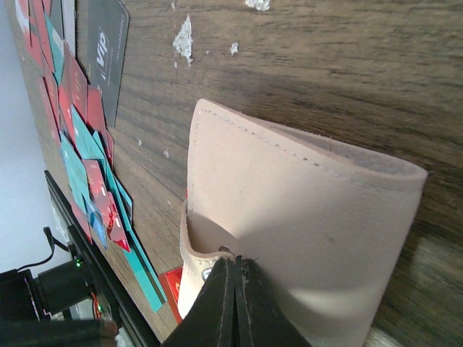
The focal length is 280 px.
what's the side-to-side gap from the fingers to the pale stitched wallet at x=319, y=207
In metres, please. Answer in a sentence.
Lining my fingers up with the pale stitched wallet at x=319, y=207 takes a sideways move of 0.019 metres to the right.
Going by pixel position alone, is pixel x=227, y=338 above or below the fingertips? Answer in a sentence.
Pixel x=227, y=338 appears below the fingertips in the photo.
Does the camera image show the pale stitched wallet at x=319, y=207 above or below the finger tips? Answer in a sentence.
In the camera image, the pale stitched wallet at x=319, y=207 is above the finger tips.
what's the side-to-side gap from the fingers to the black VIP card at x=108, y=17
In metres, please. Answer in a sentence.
Lining my fingers up with the black VIP card at x=108, y=17 takes a sideways move of 0.073 metres to the left.
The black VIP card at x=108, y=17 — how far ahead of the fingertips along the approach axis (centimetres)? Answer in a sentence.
The black VIP card at x=108, y=17 lies ahead of the gripper tips, along the gripper axis, by 11.2 centimetres.
